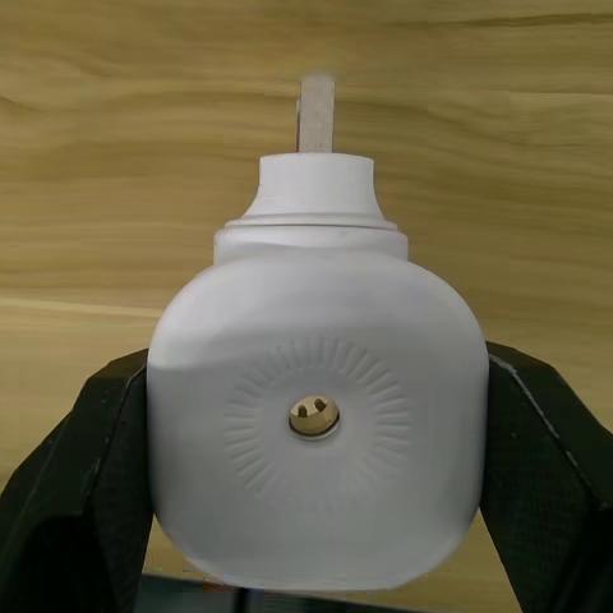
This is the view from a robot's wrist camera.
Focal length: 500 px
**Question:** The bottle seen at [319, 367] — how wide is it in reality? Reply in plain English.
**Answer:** The width across the bottle seen at [319, 367] works out to 56 millimeters.

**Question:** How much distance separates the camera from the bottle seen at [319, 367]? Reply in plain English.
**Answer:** The bottle seen at [319, 367] is at a depth of 78 millimeters.

